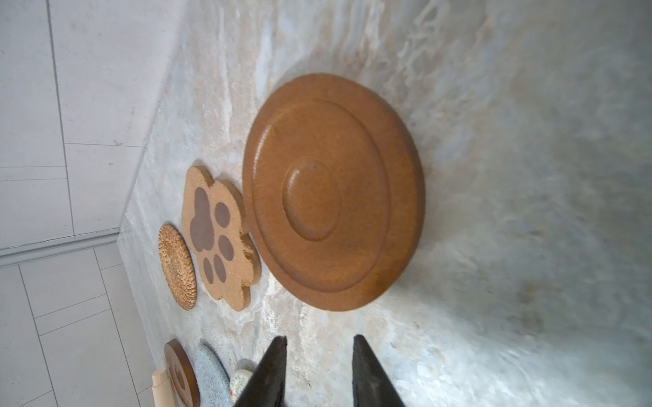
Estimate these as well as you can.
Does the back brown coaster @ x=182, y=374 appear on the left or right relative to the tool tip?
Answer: left
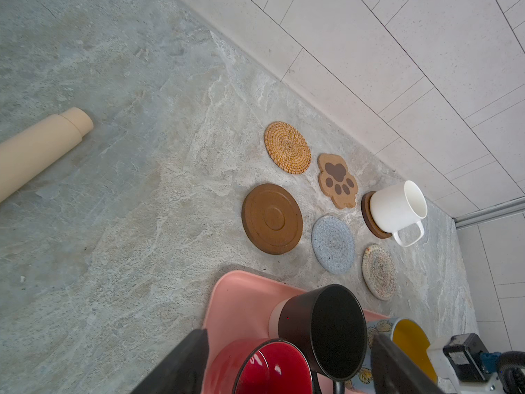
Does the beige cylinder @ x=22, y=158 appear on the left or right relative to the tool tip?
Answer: left
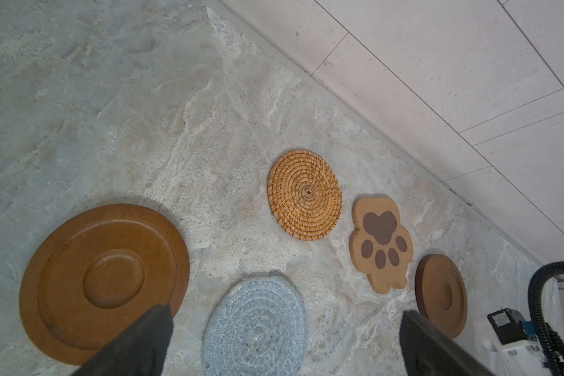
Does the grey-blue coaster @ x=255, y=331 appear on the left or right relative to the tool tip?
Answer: left
